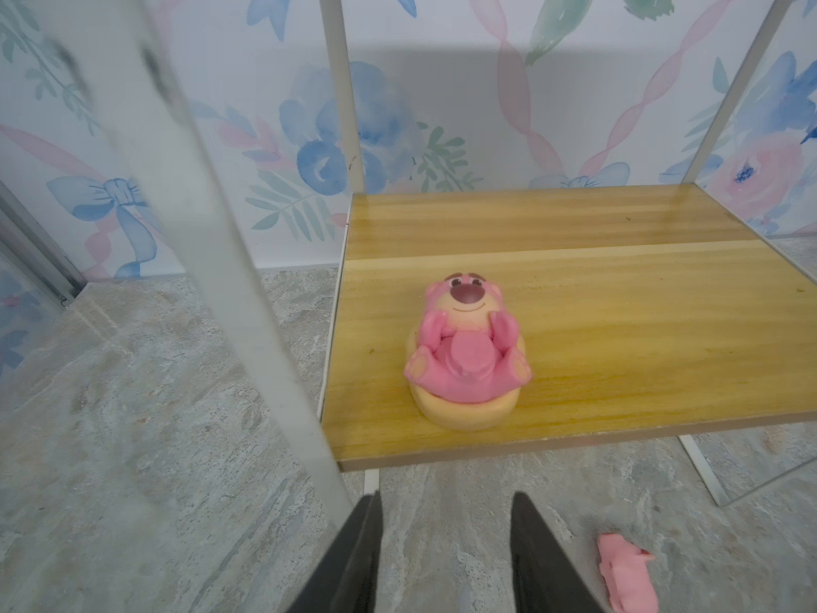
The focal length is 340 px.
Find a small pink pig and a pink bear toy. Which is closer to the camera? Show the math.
Small pink pig: at (623, 558), depth ≈ 22.8 cm
Pink bear toy: at (467, 362), depth ≈ 12.9 cm
Comparison: 12.9 < 22.8
Answer: pink bear toy
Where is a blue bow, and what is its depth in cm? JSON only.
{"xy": [89, 198], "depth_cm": 39.5}
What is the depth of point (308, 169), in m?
0.408
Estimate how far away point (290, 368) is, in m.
0.089
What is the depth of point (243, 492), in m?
0.276
